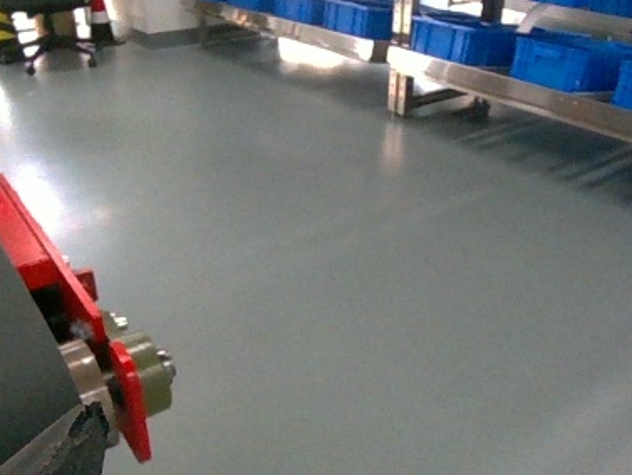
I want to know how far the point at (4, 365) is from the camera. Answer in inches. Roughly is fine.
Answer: It's 18 in away.
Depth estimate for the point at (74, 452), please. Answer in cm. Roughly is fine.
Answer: Depth: 8 cm.
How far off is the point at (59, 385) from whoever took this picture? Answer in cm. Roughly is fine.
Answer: 45 cm.
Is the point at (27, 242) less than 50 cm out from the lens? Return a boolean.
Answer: False
